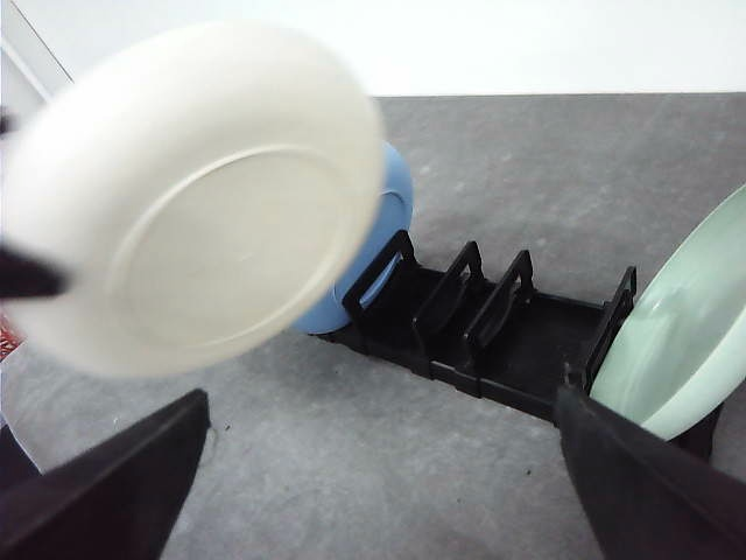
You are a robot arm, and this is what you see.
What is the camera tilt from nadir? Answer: Around 52°.
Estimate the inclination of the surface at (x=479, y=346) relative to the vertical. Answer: Around 6°.
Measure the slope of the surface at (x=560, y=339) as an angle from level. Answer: Around 1°.
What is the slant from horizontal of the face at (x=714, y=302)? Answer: Around 50°.
